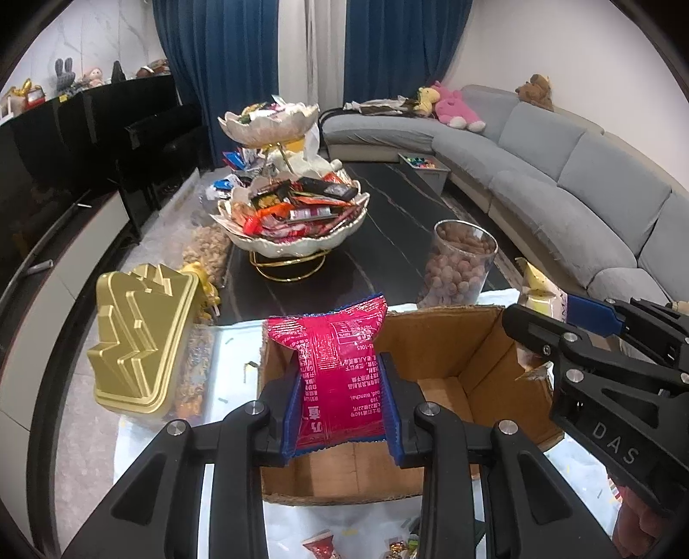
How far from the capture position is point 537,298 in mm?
106

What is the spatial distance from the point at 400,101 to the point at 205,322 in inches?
86.18

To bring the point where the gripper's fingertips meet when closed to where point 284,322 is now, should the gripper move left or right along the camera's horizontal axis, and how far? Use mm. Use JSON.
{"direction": "left", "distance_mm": 25}

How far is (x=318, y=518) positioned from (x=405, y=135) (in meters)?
1.917

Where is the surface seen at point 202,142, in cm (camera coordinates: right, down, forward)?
(-120.5, -130.1, 178.9)

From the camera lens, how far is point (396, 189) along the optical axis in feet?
2.457

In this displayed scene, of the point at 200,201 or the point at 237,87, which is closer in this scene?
the point at 200,201

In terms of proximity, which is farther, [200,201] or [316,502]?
[200,201]

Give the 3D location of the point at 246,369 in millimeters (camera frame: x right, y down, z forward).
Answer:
(-131, 107, 339)

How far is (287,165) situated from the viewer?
2.132 ft

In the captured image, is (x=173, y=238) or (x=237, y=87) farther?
(x=237, y=87)

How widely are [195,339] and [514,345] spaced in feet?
1.200

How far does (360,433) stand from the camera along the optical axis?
102 millimetres

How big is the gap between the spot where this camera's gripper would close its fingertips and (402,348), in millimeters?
142

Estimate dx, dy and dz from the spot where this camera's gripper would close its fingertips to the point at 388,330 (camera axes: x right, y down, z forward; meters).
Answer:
(0.042, 0.000, 0.102)

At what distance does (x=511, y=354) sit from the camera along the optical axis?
0.218 m

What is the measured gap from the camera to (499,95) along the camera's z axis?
1455 mm

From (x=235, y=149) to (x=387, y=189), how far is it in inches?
78.49

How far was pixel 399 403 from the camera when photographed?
8.2 cm

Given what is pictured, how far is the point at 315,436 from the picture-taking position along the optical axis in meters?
0.096

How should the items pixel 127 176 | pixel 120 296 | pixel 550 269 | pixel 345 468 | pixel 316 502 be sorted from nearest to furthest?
pixel 316 502 → pixel 120 296 → pixel 345 468 → pixel 550 269 → pixel 127 176

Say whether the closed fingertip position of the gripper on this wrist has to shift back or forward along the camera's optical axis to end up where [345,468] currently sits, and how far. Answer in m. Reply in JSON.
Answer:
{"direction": "forward", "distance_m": 0.114}

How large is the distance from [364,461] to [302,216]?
357mm

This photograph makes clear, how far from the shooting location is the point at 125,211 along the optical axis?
1119 mm

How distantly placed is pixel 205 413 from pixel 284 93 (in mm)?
2404

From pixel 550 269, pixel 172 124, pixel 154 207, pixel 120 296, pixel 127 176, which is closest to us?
pixel 120 296

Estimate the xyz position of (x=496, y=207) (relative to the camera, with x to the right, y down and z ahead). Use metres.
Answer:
(0.761, -0.415, 1.092)
